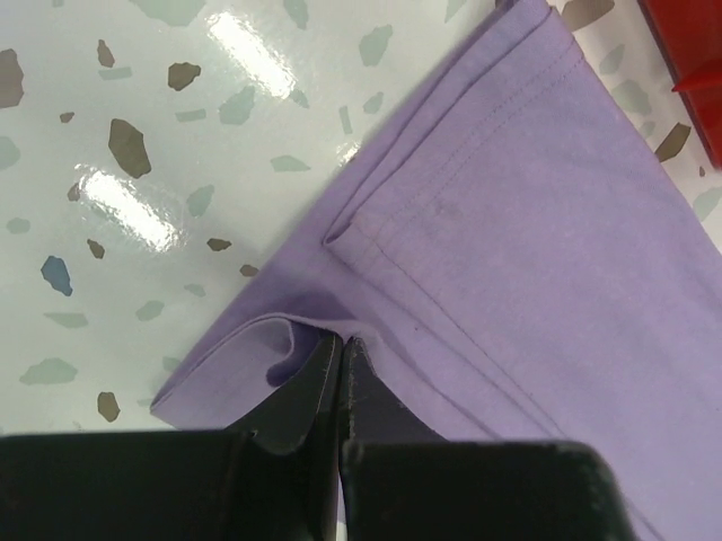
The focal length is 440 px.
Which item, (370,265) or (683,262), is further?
(683,262)

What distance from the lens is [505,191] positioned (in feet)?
0.63

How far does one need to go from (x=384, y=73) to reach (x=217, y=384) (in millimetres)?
144

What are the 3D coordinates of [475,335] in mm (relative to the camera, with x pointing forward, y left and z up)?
(206, -50, -29)

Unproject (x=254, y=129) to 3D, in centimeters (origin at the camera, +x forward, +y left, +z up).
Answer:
(16.6, 4.3, 5.5)

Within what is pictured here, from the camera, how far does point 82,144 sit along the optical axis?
0.513ft

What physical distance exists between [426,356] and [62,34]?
0.19m

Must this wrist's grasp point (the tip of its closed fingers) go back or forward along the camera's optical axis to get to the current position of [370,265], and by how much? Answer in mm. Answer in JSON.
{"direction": "forward", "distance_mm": 37}

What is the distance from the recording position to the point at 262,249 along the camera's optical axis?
0.18 m

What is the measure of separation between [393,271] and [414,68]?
82mm

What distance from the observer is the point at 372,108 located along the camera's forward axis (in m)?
0.17

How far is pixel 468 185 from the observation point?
187 mm

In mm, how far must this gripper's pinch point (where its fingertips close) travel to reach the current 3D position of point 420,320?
59

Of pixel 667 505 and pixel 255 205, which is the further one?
pixel 667 505

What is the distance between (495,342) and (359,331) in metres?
0.07

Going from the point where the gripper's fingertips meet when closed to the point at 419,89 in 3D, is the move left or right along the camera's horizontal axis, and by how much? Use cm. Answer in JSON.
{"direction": "right", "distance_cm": 2.8}

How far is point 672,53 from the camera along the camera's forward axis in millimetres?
183

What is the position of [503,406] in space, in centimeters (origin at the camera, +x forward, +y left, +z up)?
(21.9, -6.8, -6.6)

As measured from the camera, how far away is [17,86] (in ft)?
0.49

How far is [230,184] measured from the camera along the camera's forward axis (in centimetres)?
16.9

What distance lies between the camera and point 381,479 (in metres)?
0.03

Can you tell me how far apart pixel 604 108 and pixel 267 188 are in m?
0.14

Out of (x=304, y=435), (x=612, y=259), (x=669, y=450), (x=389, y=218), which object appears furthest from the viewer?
(x=669, y=450)

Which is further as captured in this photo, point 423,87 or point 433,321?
point 433,321

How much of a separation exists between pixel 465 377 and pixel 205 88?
0.546 feet

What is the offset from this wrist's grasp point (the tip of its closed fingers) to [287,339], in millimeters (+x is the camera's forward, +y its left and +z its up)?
(35, 26, -3)

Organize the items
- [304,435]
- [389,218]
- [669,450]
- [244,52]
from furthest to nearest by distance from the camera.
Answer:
[669,450] > [389,218] > [244,52] > [304,435]
